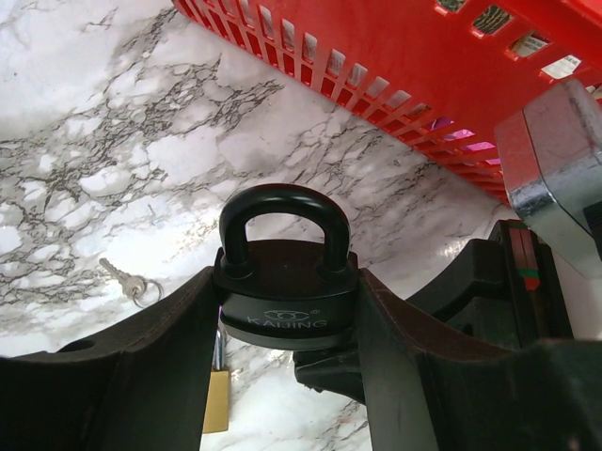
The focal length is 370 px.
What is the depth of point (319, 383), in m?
0.198
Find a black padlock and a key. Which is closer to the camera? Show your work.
Black padlock: pixel (285, 290), depth ≈ 12.7 cm
Key: pixel (133, 284), depth ≈ 30.1 cm
Compare the depths: 12.7 < 30.1
Answer: black padlock
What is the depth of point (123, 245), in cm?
30.2
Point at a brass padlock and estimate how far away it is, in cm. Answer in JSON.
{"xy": [218, 396], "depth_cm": 29.7}
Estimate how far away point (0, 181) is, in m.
0.291
